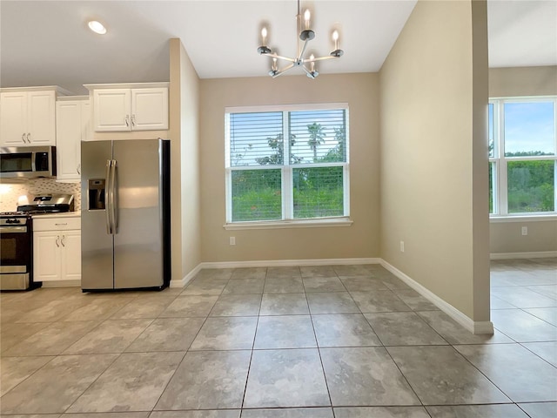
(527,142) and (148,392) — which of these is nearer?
(148,392)

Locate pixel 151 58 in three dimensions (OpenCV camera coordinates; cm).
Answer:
(-168, -199, 317)

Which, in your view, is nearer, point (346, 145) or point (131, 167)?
point (131, 167)

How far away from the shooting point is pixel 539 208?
3873mm

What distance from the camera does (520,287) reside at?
2662mm

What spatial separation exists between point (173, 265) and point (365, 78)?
379 centimetres

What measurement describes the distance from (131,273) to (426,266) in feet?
10.5

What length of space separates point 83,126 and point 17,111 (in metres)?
0.88

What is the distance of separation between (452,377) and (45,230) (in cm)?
424

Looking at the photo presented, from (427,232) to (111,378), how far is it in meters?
2.81

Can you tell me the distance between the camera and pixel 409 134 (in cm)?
274

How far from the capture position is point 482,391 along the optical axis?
1255 mm

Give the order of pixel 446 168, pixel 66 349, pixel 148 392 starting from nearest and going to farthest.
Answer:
1. pixel 148 392
2. pixel 66 349
3. pixel 446 168

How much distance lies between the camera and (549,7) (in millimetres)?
2639

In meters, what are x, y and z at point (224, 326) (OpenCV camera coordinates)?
(-0.45, 0.97, 1.96)

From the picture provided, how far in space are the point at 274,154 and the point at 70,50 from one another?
290 cm

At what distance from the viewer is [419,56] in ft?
8.20

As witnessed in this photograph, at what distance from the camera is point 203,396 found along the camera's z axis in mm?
1259

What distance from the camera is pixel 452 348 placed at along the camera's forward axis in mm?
1613

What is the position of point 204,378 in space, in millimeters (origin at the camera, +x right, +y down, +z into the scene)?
(-428, 986, 1392)

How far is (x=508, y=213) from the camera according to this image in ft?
12.8

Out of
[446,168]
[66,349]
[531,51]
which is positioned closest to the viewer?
[66,349]
